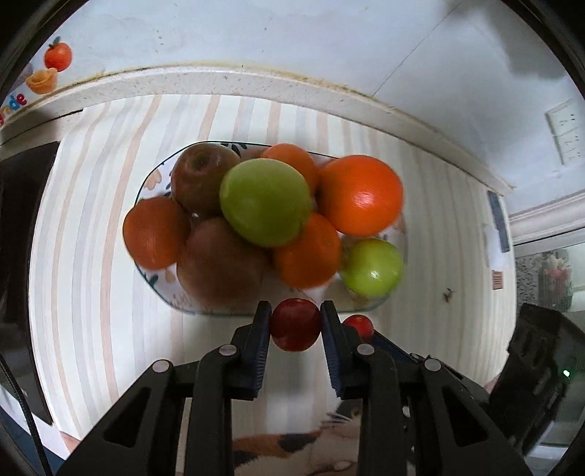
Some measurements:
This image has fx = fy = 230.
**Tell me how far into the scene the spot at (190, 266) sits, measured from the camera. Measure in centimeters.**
13.5 cm.

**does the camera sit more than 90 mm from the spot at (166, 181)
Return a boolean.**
True

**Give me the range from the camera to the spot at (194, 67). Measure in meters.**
0.182 m.

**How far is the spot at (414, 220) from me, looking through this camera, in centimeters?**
27.9 cm.

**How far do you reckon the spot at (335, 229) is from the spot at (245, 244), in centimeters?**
7.8 cm.

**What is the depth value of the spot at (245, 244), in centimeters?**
14.7 cm.

